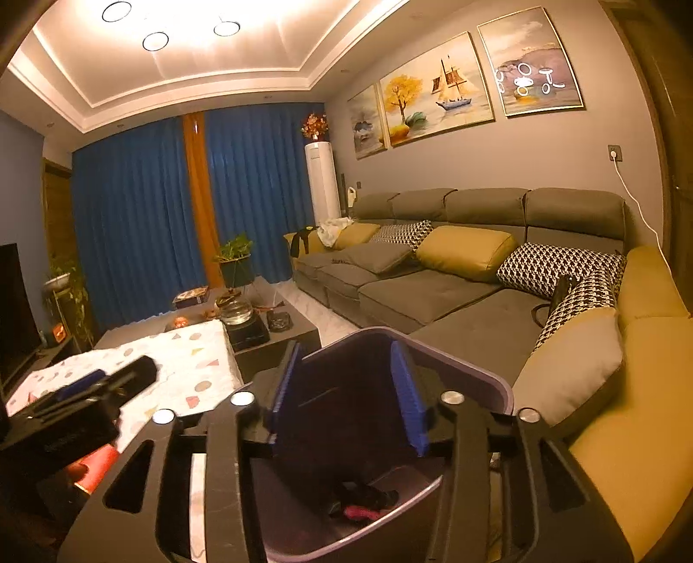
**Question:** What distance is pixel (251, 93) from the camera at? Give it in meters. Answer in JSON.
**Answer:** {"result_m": 2.48}

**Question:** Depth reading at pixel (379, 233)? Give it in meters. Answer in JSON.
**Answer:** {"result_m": 2.24}

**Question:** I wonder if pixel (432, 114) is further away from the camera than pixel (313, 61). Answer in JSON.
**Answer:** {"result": false}

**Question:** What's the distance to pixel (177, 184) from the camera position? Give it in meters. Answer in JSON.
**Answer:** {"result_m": 2.60}

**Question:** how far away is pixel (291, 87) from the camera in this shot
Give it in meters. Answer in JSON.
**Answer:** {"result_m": 2.62}

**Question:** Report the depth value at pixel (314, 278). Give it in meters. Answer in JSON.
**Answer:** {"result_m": 2.27}

